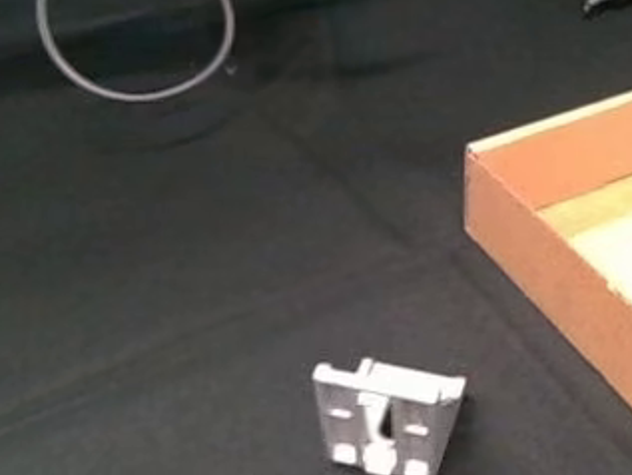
Camera-to-surface at column 537, row 342 range?
approximately 271 mm
Need the closer of the surface at column 70, row 262 and the surface at column 202, row 60 to the camera.
the surface at column 70, row 262
Which is the more distant of the surface at column 531, row 134 and the surface at column 134, row 200?
the surface at column 134, row 200
Could you estimate how far the surface at column 609, row 402 is from the camera?
approximately 248 mm
Estimate the real-world distance between the surface at column 531, row 134 and the surface at column 609, row 402.
approximately 108 mm
What's the z-distance of the surface at column 583, row 458 from the camera?
approximately 233 mm
how far away is the surface at column 583, row 458 from the surface at column 134, row 200
approximately 219 mm
